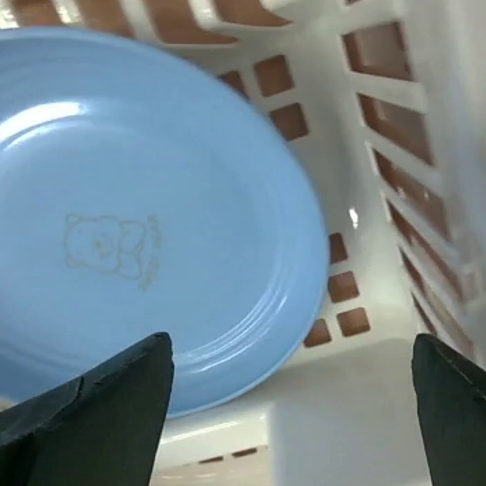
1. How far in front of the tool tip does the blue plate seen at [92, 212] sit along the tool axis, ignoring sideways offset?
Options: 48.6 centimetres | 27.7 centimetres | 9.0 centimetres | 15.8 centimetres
9.0 centimetres
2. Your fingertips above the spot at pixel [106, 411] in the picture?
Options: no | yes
yes
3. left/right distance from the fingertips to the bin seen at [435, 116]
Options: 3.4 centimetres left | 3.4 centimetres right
3.4 centimetres right
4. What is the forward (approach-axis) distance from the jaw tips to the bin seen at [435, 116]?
2.5 centimetres.
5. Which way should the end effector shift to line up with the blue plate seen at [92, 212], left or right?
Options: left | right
left
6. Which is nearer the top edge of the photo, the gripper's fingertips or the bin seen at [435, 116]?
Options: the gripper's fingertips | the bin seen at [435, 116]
the bin seen at [435, 116]
